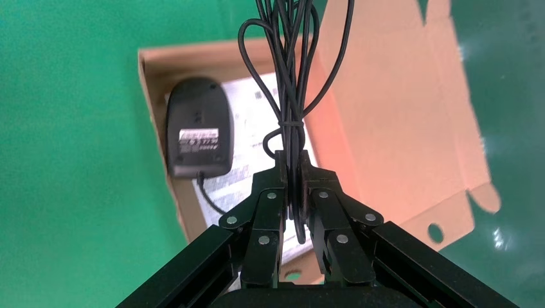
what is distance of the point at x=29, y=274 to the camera 21.5 cm
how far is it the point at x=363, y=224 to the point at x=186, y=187 21.2 cm
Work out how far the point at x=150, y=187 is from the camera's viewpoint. 26.4 cm
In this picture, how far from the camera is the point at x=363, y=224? 9.8 cm
